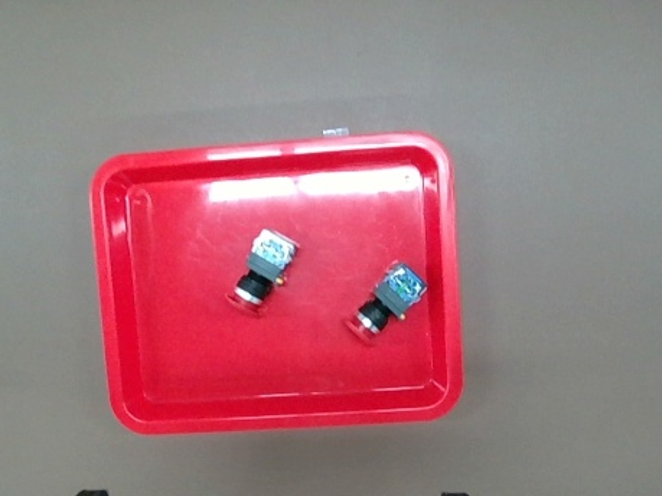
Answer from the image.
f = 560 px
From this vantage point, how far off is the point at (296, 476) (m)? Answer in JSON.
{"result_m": 0.538}
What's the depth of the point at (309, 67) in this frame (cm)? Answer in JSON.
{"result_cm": 53.9}
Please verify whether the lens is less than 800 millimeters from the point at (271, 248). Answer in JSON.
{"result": true}
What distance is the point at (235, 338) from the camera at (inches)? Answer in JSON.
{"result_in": 21.2}
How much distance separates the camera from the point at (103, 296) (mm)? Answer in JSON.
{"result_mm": 512}
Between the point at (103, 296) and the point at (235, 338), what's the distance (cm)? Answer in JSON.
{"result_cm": 13.0}
